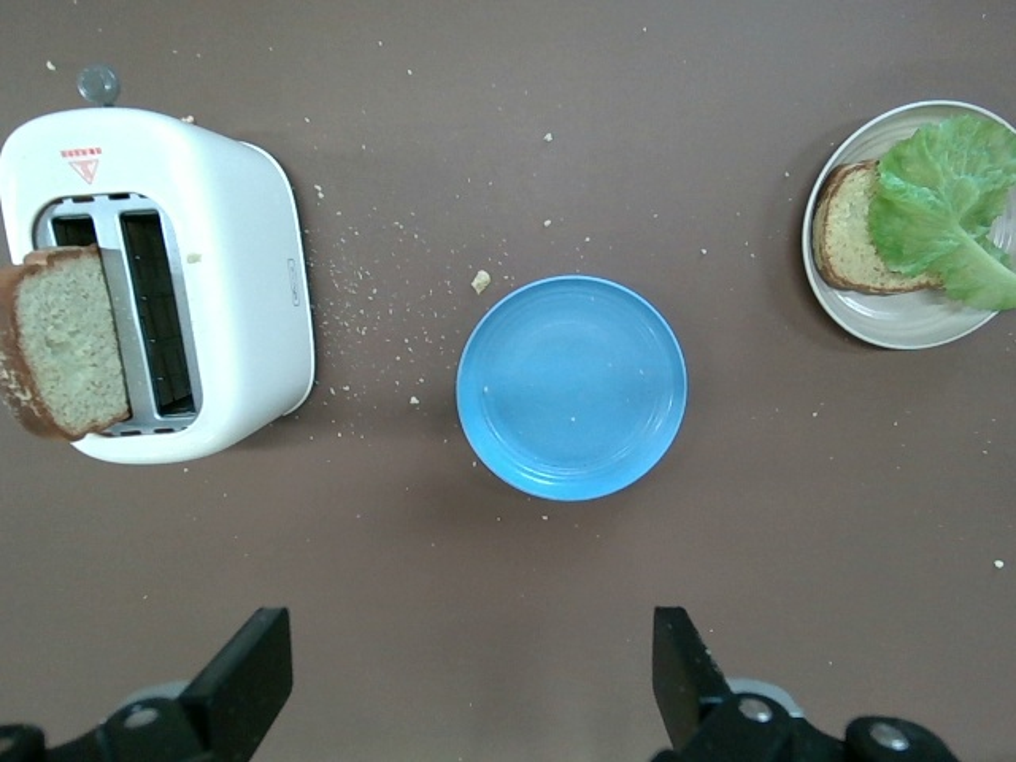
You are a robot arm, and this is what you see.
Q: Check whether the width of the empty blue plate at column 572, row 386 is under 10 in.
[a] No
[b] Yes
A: b
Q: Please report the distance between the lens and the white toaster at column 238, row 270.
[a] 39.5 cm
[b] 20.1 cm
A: a
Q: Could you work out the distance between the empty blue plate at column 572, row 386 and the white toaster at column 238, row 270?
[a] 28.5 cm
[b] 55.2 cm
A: a
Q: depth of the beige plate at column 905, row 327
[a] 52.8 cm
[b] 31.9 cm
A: a
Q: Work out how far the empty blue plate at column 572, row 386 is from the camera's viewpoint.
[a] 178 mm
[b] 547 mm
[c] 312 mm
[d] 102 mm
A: b
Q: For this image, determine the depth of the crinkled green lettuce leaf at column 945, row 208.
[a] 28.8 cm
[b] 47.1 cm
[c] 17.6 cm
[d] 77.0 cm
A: b
